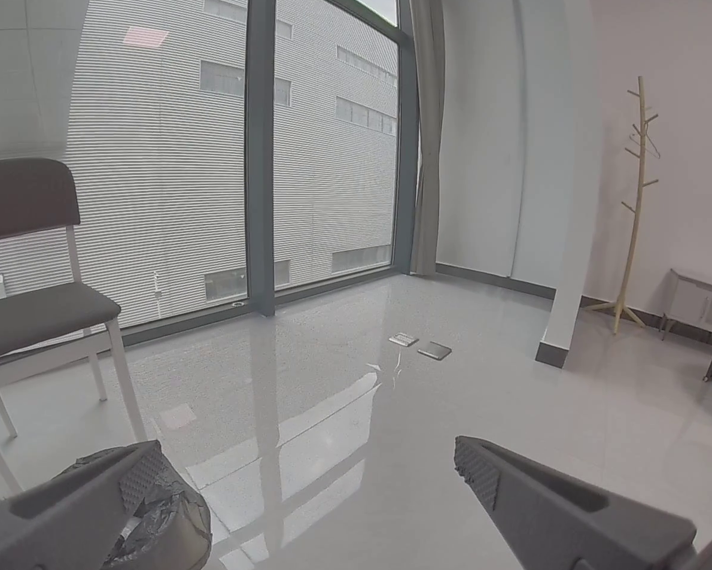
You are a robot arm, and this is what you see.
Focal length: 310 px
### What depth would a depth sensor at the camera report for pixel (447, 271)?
It's about 9.2 feet away.

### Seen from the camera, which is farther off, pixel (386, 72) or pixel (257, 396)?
Probably pixel (386, 72).

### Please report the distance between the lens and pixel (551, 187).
The camera is 7.1 feet from pixel (551, 187).

